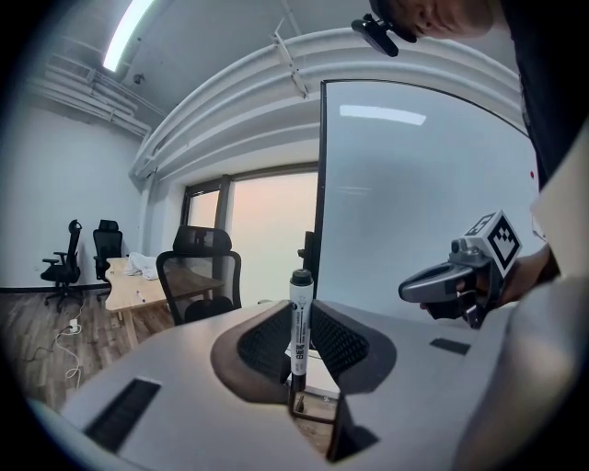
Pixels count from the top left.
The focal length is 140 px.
Camera-to-marker seen at 299,330 range? Give it in millimeters. Reply in plain English.

Estimated at 96 millimetres.

Camera-to-point 265,185 range? Give it in millimeters. Reply in plain English.

Estimated at 1311 millimetres.

Camera-to-point 332,350 range? Give it in millimeters. Reply in plain English.

Estimated at 71 millimetres.

Camera-to-point 313,240 range? Give it in millimeters. Reply in plain English.

Estimated at 334 millimetres.

